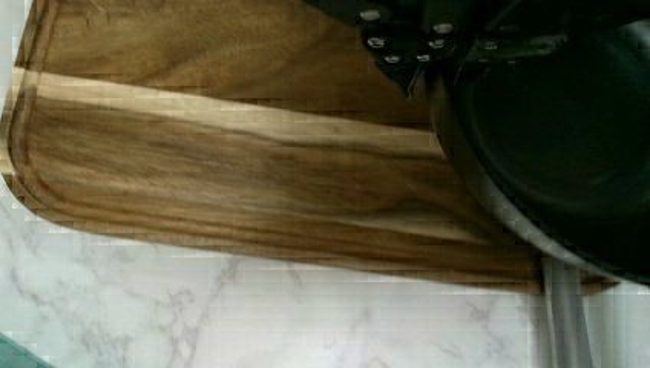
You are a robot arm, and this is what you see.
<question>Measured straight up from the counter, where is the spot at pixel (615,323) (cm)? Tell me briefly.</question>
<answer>Its height is 0.0 centimeters.</answer>
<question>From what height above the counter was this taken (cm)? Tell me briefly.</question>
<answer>The camera is at 28.7 centimeters.</answer>
